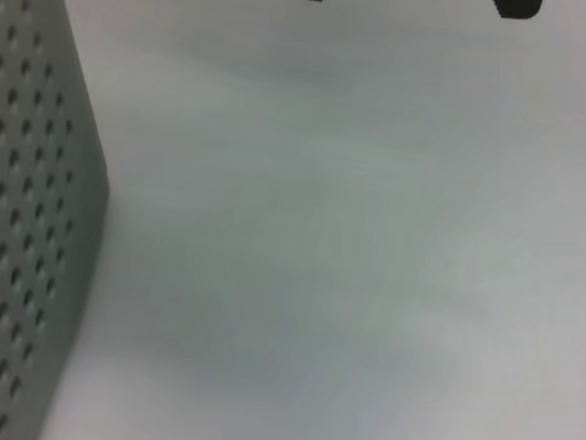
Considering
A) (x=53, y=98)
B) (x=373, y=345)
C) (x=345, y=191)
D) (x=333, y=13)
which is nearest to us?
(x=53, y=98)

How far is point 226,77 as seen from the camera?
0.310 meters

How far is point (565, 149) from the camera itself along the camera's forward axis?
11.16 inches

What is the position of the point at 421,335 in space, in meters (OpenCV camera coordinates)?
(0.040, 0.036, 0.238)

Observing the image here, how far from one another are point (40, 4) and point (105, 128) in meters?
0.106

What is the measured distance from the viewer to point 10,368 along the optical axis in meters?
0.183

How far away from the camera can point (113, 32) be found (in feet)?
1.072

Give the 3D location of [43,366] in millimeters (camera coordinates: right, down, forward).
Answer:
(-69, 40, 205)

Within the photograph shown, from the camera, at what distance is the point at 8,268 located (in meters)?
0.179

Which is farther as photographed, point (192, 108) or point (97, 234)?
point (192, 108)

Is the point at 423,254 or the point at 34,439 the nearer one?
the point at 34,439

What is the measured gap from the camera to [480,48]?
31.7cm

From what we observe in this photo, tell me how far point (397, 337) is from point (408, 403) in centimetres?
2.2

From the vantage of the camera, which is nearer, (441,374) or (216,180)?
(441,374)

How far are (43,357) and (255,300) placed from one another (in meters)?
0.071

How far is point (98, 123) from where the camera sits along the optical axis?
0.295 meters

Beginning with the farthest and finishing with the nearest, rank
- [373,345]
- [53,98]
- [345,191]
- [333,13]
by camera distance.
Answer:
[333,13]
[345,191]
[373,345]
[53,98]

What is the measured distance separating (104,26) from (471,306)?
0.198m

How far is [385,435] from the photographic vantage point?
21.9 cm

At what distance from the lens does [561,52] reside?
314 millimetres

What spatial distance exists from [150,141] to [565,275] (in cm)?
15.5

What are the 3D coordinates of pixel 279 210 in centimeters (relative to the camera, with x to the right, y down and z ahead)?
(-0.5, -0.4, 26.8)
